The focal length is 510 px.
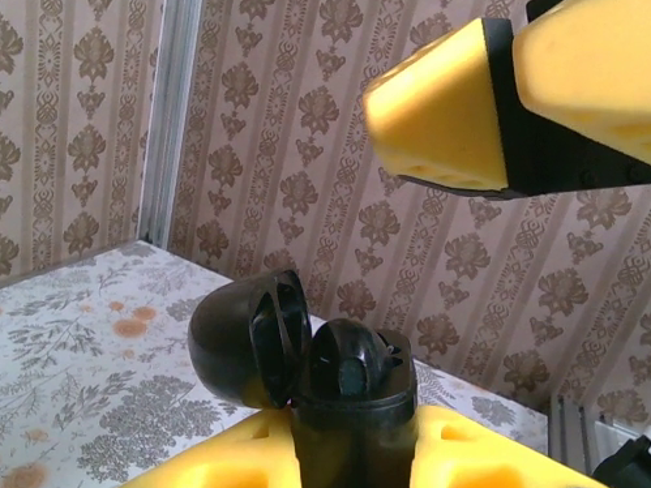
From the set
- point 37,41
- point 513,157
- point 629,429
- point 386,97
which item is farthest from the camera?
point 629,429

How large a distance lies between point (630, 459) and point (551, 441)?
24.6 centimetres

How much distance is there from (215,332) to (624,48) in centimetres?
8.8

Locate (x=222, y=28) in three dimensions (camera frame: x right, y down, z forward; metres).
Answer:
(-0.161, -0.338, 0.803)

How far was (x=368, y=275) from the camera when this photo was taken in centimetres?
80.9

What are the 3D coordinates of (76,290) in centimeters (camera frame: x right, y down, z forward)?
(-33.9, 6.3, 70.1)

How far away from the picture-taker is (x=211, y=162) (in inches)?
34.41

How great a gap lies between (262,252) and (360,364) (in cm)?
81.0

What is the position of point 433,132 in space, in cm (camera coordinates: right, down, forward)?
(3.3, -3.4, 15.5)

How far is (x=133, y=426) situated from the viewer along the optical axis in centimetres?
50.6

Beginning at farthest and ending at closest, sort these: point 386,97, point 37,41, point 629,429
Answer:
point 629,429
point 37,41
point 386,97

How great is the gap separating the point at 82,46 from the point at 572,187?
70.6 centimetres

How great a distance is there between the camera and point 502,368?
0.76 metres

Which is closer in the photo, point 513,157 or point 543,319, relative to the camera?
point 513,157

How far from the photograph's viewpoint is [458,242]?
0.74 metres

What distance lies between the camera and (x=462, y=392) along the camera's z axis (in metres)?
0.69

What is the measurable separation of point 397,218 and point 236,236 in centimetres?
29.2

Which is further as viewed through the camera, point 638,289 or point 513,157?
point 638,289

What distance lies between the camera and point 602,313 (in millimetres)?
683

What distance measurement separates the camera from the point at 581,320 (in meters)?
0.70

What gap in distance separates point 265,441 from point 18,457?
0.48 meters

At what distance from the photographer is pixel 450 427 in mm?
80

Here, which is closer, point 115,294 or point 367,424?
point 367,424
